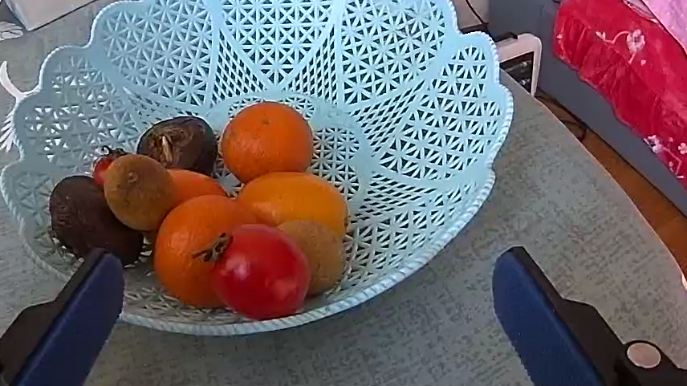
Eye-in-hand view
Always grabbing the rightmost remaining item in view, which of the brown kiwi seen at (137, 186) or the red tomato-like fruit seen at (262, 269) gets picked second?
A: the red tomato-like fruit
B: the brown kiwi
B
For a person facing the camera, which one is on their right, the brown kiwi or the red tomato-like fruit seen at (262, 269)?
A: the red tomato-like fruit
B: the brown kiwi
B
